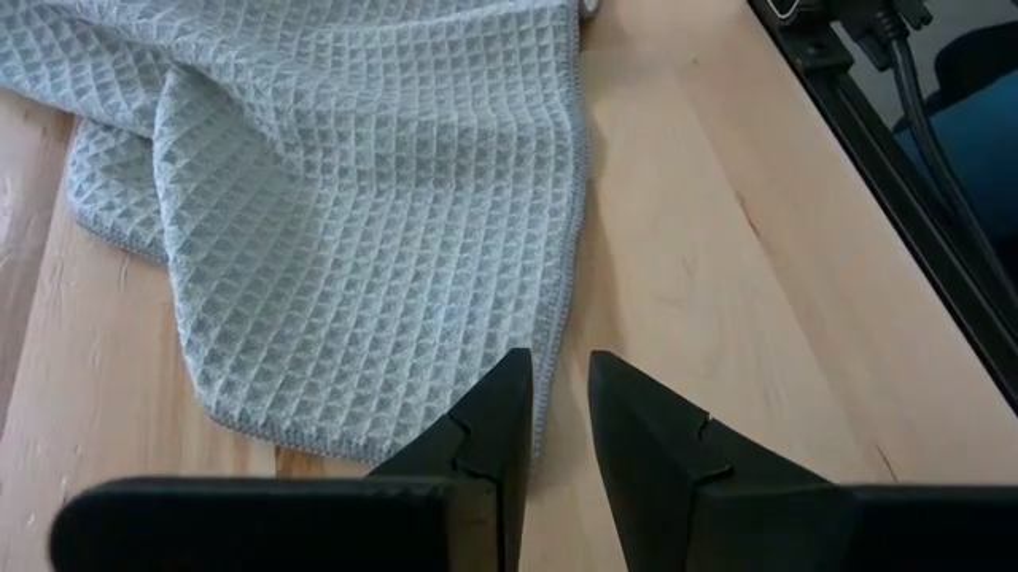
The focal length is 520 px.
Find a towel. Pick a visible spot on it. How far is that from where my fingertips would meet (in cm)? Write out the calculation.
Where the fingertips would meet: pixel (560, 381), depth ~ 11.0 cm
Towel: pixel (330, 145), depth ~ 19.8 cm
Ahead = object depth - fingertip depth = 19.8 - 11.0 = 8.8 cm
Right of the fingertips ~ -8.0 cm
Down from the fingertips ~ -7.6 cm
Distance = sqrt(ahead**2 + right**2 + down**2) = sqrt(8.8**2 + (-8.0)**2 + (-7.6)**2) = 14.1 cm
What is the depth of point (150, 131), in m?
0.202
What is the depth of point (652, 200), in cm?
19.9
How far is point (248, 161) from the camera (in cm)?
19.7
